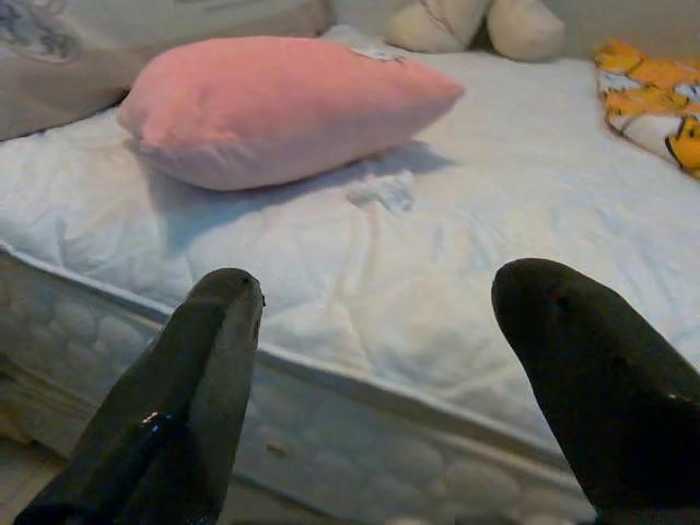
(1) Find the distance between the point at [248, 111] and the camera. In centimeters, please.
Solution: It's roughly 46.3 centimeters from the lens.
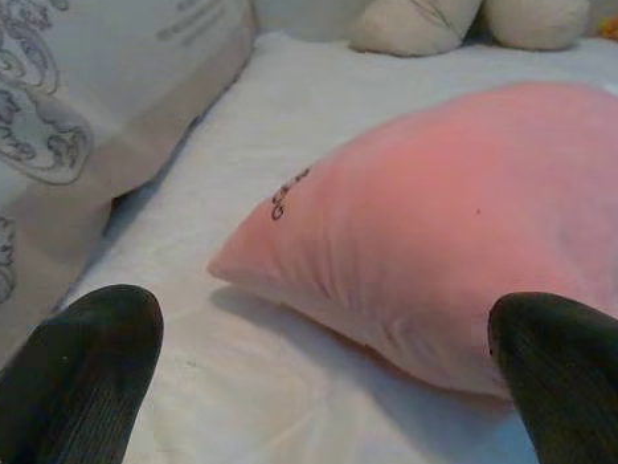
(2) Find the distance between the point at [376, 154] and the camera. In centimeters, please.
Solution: It's roughly 35.3 centimeters from the lens.
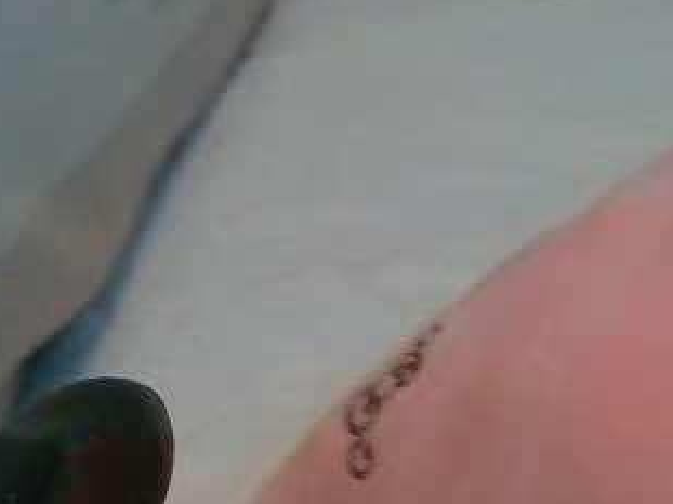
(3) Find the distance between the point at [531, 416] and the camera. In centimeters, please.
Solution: It's roughly 24.1 centimeters from the lens.
